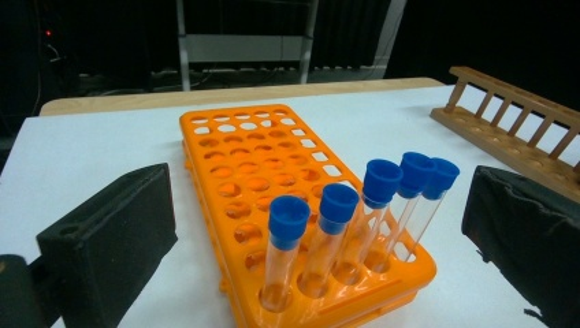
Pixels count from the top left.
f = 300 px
Operator: What is the depth value of the wooden rack at (538, 164) (cm)? No need to be exact. Answer in a sentence.
Robot: The camera's distance to the wooden rack at (538, 164) comes out to 39cm.
Operator: More than 2.6cm wide: is that true of the blue cap at (289, 208)?
Robot: no
Operator: How big is the blue cap at (289, 208) along its longest side (cm)? No need to be exact. Answer in a sentence.
Robot: The maximum extent of the blue cap at (289, 208) is roughly 2cm.
